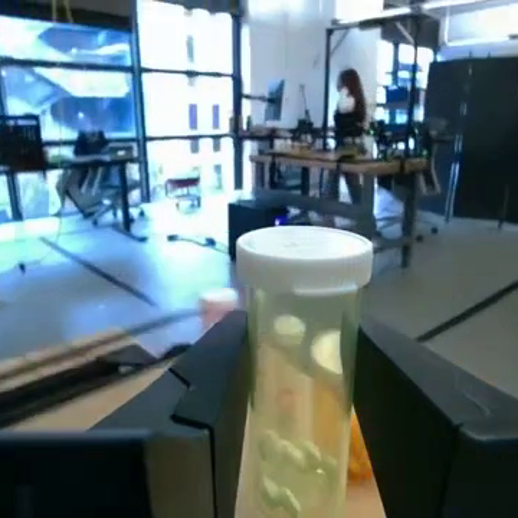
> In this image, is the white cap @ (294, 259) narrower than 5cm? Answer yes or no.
yes
